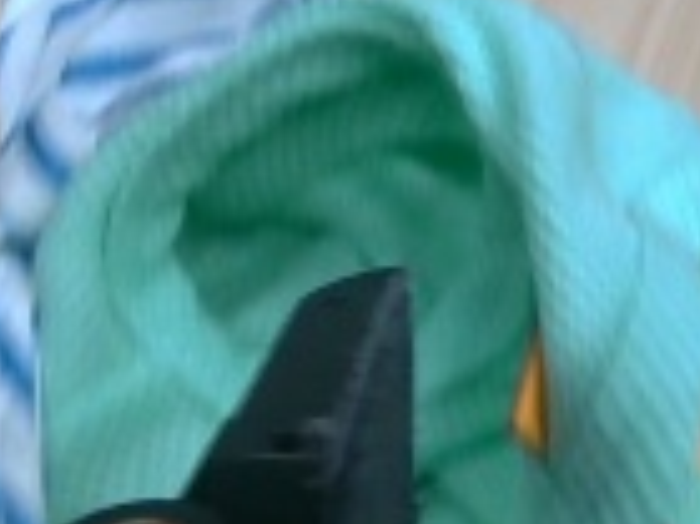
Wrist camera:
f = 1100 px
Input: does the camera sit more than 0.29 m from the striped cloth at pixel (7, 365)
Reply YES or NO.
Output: NO
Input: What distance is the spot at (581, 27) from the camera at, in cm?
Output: about 26 cm
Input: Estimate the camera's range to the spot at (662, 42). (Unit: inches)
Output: about 10 in
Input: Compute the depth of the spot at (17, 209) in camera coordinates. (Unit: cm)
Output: about 21 cm
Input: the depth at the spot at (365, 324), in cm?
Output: about 9 cm
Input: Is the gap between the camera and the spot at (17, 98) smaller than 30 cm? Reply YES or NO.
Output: YES
